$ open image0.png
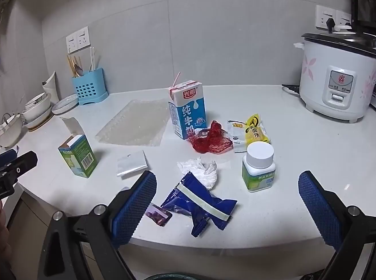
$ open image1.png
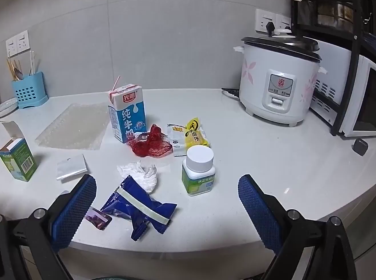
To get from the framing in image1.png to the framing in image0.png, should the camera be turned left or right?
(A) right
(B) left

B

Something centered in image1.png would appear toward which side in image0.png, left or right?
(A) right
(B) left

A

